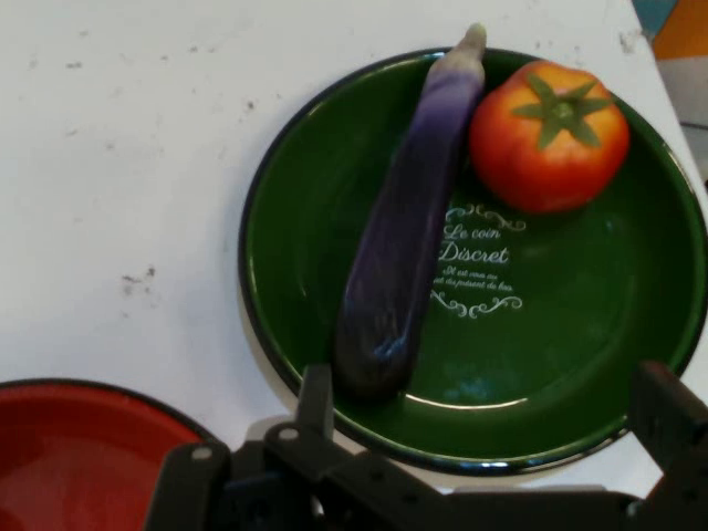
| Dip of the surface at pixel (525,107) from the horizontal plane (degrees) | 7 deg |
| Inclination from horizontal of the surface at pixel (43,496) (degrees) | 17 deg |
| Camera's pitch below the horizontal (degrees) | 66 deg |
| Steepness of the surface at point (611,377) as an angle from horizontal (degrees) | 46 deg |
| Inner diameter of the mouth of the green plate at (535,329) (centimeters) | 21.0 centimeters |
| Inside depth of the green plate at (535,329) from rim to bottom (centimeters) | 2.9 centimeters |
